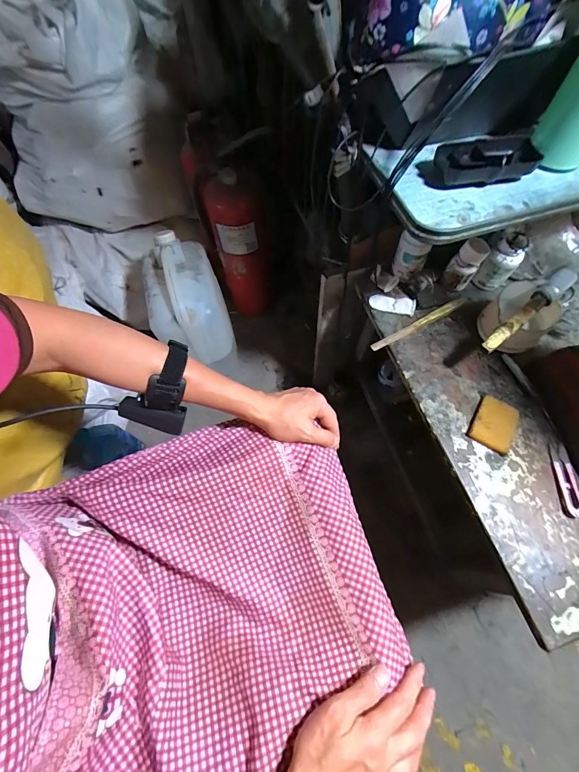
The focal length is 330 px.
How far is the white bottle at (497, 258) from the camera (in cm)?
53.4
